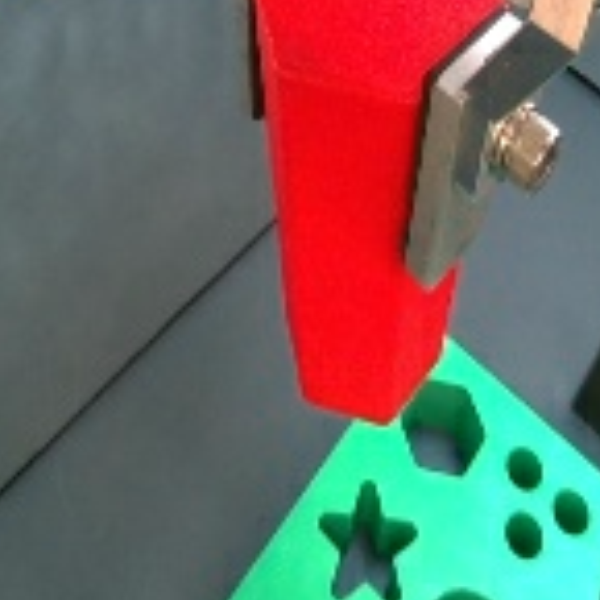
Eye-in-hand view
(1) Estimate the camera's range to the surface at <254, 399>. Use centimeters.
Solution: I'd estimate 46.7 centimeters.
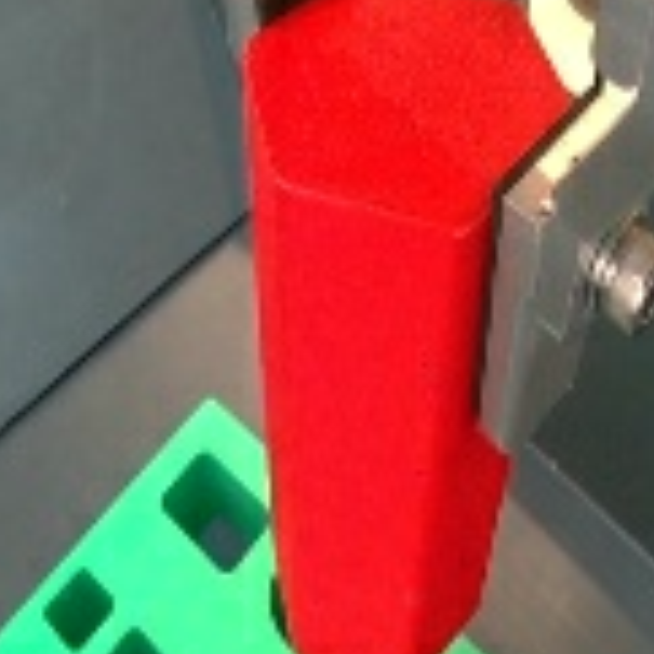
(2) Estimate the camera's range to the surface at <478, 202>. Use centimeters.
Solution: I'd estimate 11.4 centimeters.
